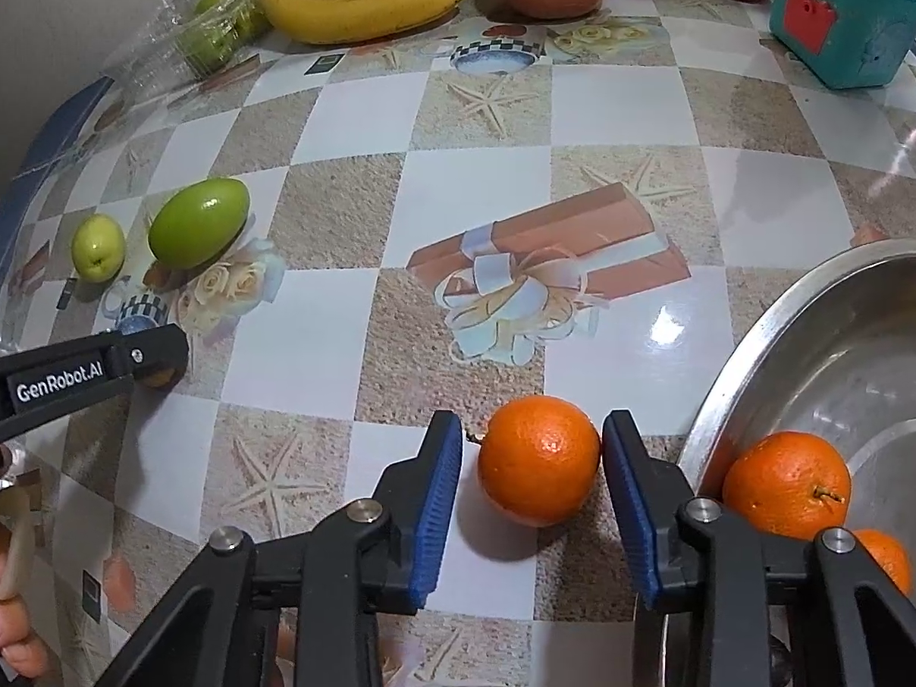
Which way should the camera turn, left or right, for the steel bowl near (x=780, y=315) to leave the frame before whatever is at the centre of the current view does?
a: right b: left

b

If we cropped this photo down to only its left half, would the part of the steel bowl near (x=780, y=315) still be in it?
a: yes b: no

b

